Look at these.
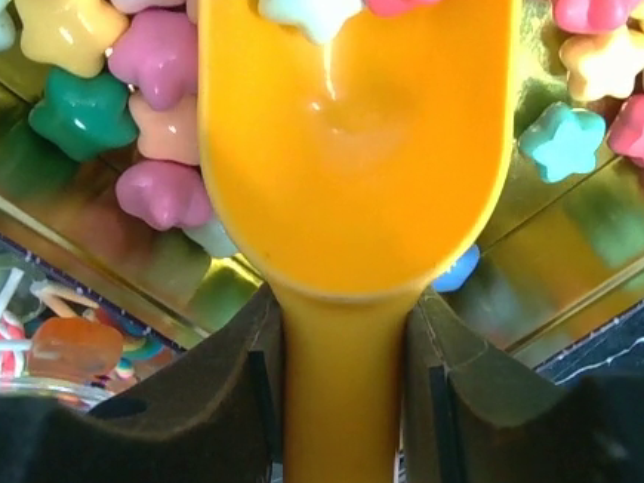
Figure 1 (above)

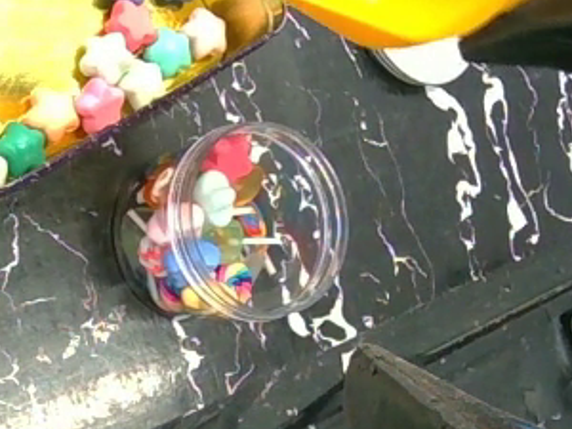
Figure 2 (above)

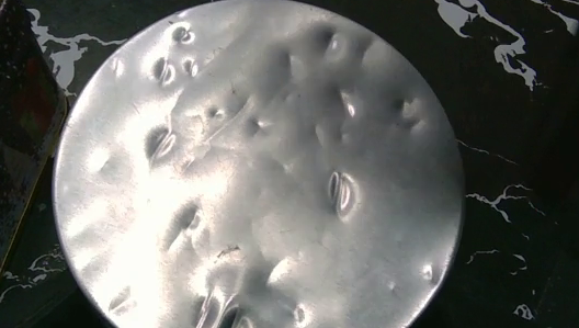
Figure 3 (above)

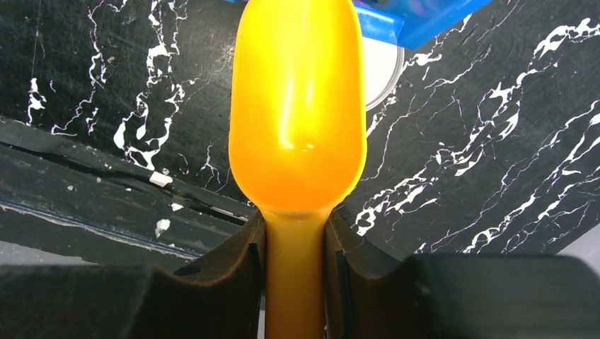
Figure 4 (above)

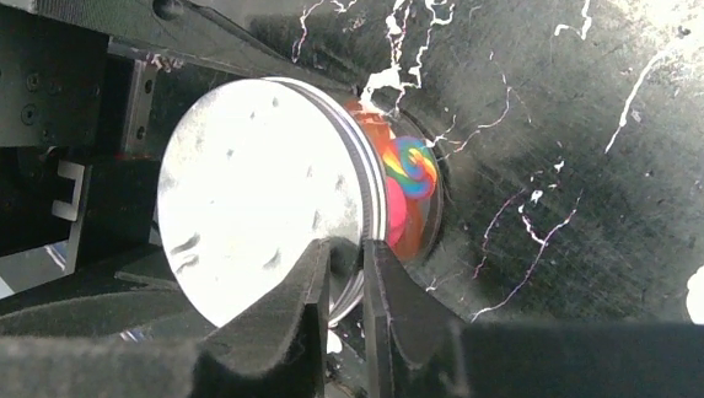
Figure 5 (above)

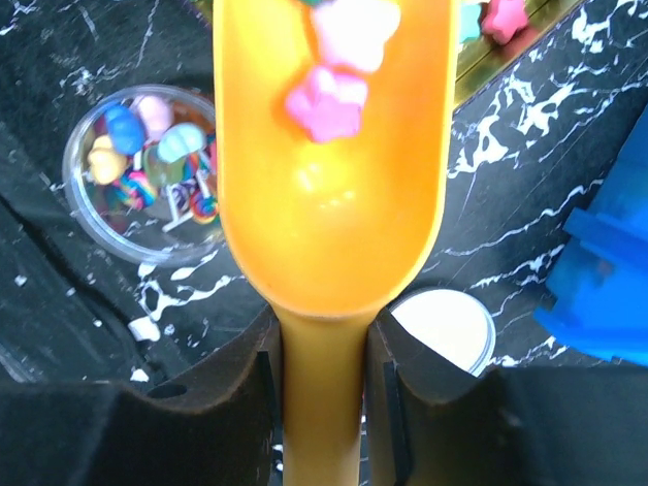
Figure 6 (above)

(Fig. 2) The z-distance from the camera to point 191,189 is 34.5 cm.
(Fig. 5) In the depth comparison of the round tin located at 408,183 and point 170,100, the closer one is the round tin located at 408,183.
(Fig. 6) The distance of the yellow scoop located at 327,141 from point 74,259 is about 22.4 cm.
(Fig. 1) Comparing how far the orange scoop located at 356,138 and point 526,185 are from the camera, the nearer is the orange scoop located at 356,138.
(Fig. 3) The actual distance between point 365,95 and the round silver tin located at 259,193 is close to 2.9 cm.
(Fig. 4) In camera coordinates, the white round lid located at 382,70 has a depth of 24.3 cm.
